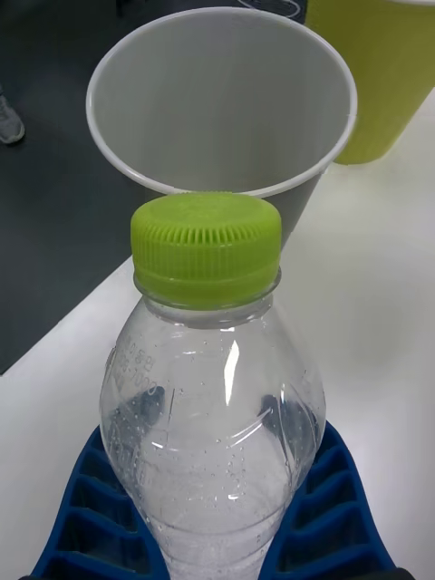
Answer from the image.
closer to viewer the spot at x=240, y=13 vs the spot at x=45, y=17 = spot at x=240, y=13
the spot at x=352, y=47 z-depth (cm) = 37.4
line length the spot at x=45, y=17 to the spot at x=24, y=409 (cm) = 227.6
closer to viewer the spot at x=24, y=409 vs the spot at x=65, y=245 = spot at x=24, y=409
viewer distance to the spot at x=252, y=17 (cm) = 31.1
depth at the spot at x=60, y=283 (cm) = 130.4
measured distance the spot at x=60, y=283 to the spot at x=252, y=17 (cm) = 118.1
